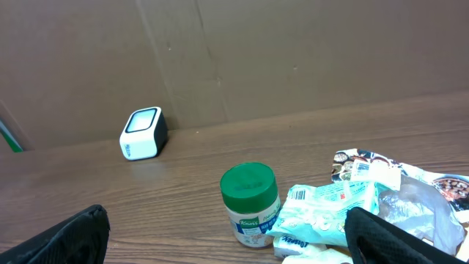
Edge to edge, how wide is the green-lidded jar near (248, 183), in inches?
2.4 inches
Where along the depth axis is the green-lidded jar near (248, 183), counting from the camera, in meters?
0.271 meters
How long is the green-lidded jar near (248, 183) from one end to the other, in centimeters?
9.8 centimeters
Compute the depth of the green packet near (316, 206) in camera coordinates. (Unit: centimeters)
25.5 centimeters
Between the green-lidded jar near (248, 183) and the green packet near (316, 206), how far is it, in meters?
0.078 meters
